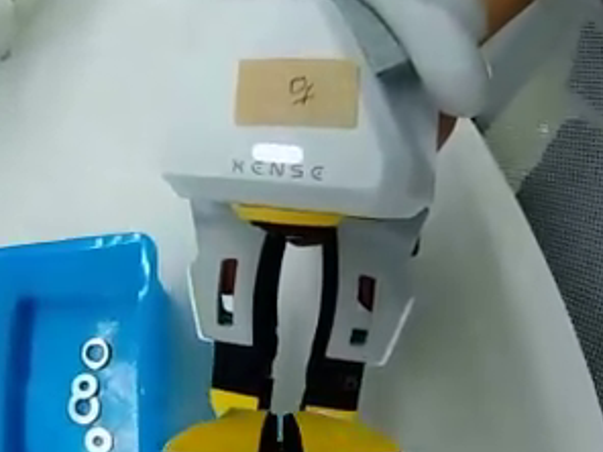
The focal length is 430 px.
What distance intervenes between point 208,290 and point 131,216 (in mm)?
145

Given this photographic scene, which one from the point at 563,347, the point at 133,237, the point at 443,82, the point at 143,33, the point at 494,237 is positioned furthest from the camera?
the point at 143,33

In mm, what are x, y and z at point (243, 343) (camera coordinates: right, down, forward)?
(-23, 47, 165)

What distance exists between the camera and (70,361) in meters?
0.218

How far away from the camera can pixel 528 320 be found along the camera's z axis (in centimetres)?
24.4

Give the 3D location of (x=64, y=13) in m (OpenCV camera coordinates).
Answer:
(-0.319, -0.289, 0.466)

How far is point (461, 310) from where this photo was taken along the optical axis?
248 mm

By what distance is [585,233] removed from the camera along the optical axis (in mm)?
288

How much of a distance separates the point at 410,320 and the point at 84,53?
418mm

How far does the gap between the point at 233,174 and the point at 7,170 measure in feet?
1.064

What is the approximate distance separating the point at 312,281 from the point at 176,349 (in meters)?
0.090

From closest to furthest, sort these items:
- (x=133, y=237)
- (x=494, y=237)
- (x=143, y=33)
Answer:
1. (x=133, y=237)
2. (x=494, y=237)
3. (x=143, y=33)

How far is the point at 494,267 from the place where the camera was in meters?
0.265

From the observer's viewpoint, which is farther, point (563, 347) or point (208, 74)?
point (563, 347)

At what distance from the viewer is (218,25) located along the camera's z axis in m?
0.091

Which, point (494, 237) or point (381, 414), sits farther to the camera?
point (494, 237)

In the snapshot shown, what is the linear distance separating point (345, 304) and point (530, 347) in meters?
0.153

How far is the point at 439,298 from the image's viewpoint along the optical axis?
253 millimetres

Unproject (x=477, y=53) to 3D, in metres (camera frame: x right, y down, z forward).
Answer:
(0.039, -0.037, 0.083)

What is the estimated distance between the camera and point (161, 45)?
0.406m

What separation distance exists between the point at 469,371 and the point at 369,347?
0.104 metres

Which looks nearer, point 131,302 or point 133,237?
point 133,237

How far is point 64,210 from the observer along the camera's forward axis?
0.926 feet
